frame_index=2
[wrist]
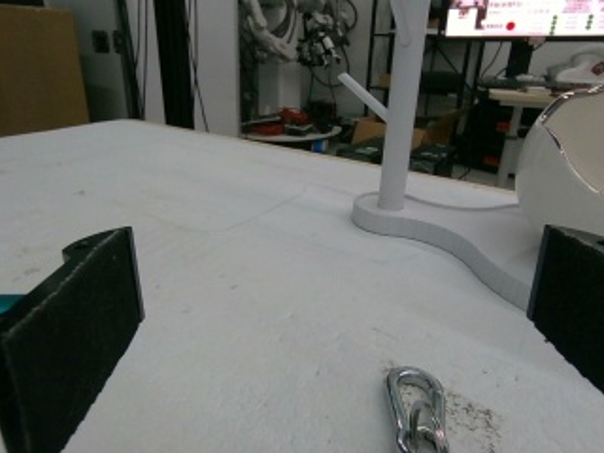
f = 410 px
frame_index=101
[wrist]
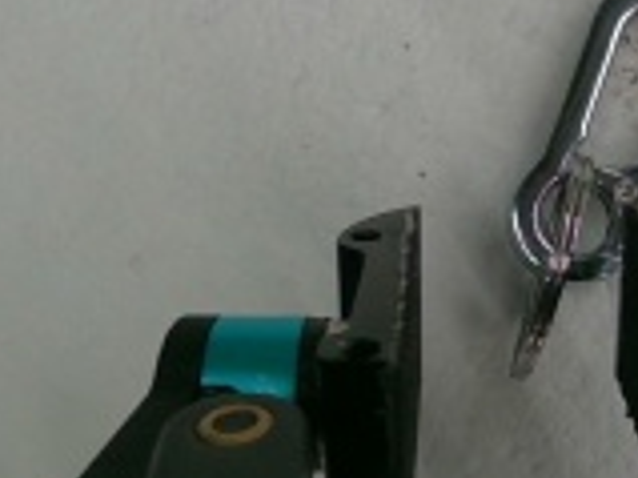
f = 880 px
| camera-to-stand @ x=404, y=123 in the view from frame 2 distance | 29.9 centimeters |
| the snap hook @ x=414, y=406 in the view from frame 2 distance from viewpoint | 16.6 centimeters |
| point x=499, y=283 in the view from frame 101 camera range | 12.7 centimeters |
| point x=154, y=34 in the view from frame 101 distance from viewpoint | 13.8 centimeters |
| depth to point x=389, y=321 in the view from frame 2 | 21.6 centimeters |
